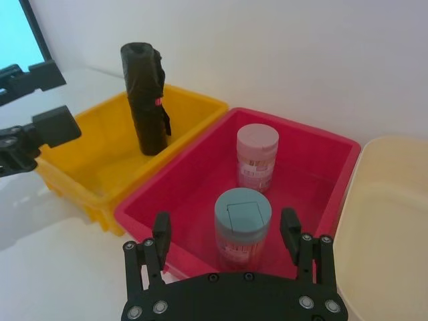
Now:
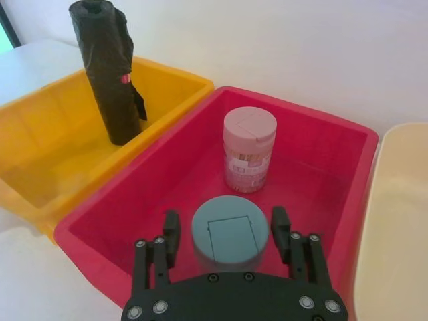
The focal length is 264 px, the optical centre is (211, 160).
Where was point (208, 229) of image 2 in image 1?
[227, 209]
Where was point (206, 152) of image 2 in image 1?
[221, 161]
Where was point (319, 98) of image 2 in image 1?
[316, 117]
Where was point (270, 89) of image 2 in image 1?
[275, 110]
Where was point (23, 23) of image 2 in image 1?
[61, 54]
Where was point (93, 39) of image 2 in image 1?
[137, 72]
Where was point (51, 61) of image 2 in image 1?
[87, 85]
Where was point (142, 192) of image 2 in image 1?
[172, 189]
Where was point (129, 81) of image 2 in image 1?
[160, 103]
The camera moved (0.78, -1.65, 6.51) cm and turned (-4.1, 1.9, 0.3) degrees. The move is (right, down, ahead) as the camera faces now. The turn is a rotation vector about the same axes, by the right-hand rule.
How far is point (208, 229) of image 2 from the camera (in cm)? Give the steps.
In image 1: (227, 209)
Lens distortion: small
Without the rotation = (227, 209) rotated by (4.1, -1.9, -0.3) degrees = (218, 190)
Shift in y = 190 - 229 = -39 px
Pixels from centre = 190 - 160 = 30 px
Depth = (focal length × move down - pixels from centre × move ahead) / shift = (264 × (-1.65) - 30 × 6.51) / (-39) = (-435.6 - 195.3) / (-39) = -630.9 / (-39) = 16.2 cm
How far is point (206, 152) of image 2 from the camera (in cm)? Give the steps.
In image 1: (221, 161)
Lens distortion: small
Without the rotation = (221, 161) rotated by (4.1, -1.9, -0.3) degrees = (212, 142)
Shift in y = 142 - 152 = -10 px
Pixels from centre = 142 - 160 = -18 px
Depth = (focal length × move down - pixels from centre × move ahead) / shift = (264 × (-1.65) - (-18) × 6.51) / (-10) = (-435.6 - (-117.18)) / (-10) = -318.42 / (-10) = 31.8 cm
